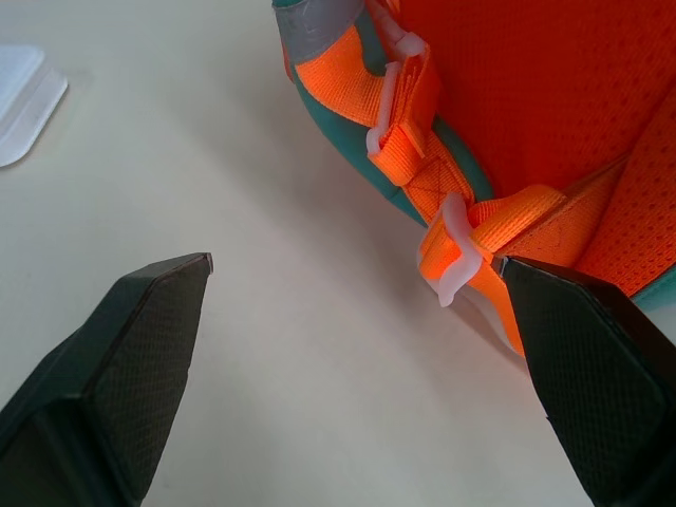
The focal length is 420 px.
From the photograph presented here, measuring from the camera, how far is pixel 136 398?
0.213 ft

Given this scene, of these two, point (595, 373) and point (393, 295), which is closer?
point (595, 373)

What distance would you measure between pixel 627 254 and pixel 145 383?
0.112m

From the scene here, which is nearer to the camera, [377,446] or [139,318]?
[139,318]

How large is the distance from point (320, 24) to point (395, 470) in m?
0.152

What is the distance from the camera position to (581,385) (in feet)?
0.230

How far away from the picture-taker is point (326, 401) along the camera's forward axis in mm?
164

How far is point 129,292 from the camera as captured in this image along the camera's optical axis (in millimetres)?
71

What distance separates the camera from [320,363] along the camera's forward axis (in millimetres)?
173

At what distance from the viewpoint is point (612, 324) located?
0.064m

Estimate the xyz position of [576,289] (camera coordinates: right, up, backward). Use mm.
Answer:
(43, -6, -73)

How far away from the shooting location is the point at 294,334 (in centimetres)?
18.2

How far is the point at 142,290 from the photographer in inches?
2.77

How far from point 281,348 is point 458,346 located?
0.074 meters

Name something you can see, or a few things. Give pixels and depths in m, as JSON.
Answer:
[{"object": "white clip", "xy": [466, 264], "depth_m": 0.127}]

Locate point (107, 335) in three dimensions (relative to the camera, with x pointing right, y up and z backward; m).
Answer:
(-0.034, -0.012, -0.062)

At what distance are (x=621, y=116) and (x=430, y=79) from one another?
6.4 cm

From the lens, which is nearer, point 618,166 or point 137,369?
point 137,369
